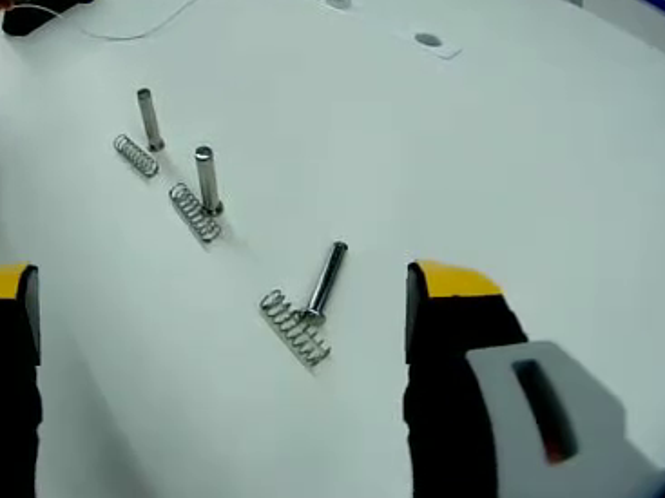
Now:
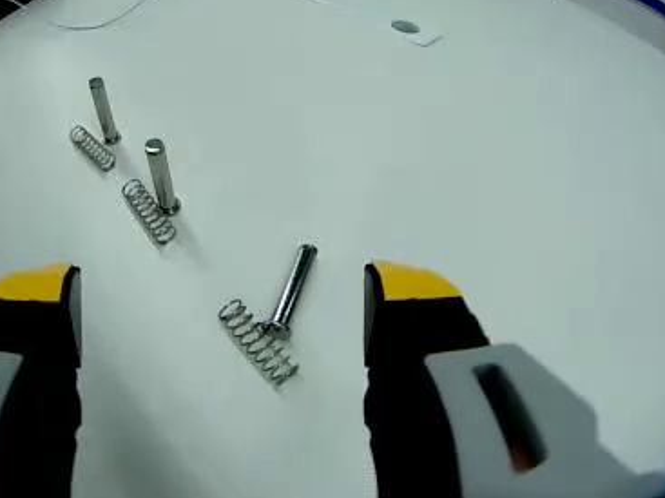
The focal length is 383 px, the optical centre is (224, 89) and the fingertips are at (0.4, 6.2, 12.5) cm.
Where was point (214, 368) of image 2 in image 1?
[255, 352]
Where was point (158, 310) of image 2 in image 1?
[203, 301]
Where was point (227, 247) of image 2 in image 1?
[267, 243]
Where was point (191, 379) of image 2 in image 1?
[233, 362]
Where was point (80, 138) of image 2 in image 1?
[124, 146]
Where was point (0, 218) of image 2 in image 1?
[48, 220]
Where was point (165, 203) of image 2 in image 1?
[210, 205]
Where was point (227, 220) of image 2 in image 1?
[268, 218]
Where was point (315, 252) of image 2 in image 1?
[345, 248]
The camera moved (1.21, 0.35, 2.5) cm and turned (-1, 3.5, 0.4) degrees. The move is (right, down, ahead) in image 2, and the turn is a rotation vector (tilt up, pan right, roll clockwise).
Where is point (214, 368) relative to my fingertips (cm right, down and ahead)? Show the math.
Same point in image 1: (255, 352)
Lens distortion: too large to triangulate
Depth ≈ 15.5 cm
Right of the camera ≈ -0.5 cm
Down from the camera ≈ 14.0 cm
Offset = (right, down, depth) - fingertips = (-0.5, 14.0, 15.5) - (0.4, 6.2, 12.5) = (-0.9, 7.8, 3.0) cm
Would closing now pinch that exact spot? no
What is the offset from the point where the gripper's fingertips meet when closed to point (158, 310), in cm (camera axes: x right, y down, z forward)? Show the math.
Same point in image 1: (203, 301)
Lens distortion: too large to triangulate
Depth ≈ 18.4 cm
Right of the camera ≈ -3.6 cm
Down from the camera ≈ 12.2 cm
Offset = (right, down, depth) - fingertips = (-3.6, 12.2, 18.4) - (0.4, 6.2, 12.5) = (-4.0, 6.0, 5.9) cm
Would closing now pinch that exact spot? no
